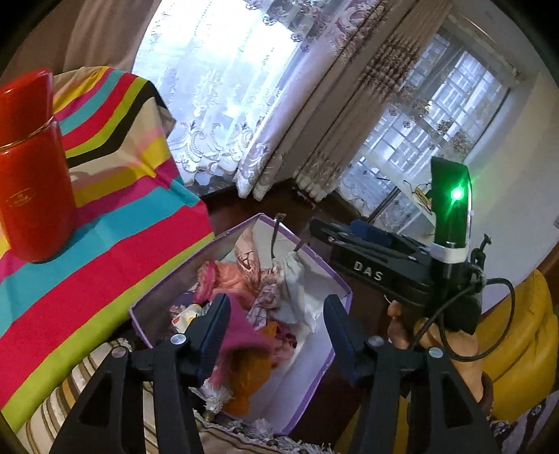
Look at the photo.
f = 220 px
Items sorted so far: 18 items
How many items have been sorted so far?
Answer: So far, 18 items have been sorted.
How far does the camera sit from the striped cloth seen at (x=115, y=223)? No need to be exact. Tell me briefly.
Answer: Roughly 10 in from the viewpoint.
Roughly how far is the box seen at (x=316, y=260) from the striped cloth seen at (x=115, y=223) in the actual scene? No need to be exact. Tell me briefly.
Answer: Estimated: 14 in.
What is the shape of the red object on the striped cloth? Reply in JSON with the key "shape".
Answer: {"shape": "cylindrical"}
Distance of the spot at pixel (x=266, y=260) relative to the spot at pixel (x=186, y=183)? No need to be exact. Tell me briefly.
Answer: About 31 in apart.
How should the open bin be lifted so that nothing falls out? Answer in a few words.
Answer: Keep it level, gripping opposite sides.
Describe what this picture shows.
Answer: A black gripper reaches over an open bin filled with mixed soft-looking items, beside a brightly striped cloth and in front of windows with patterned curtains.
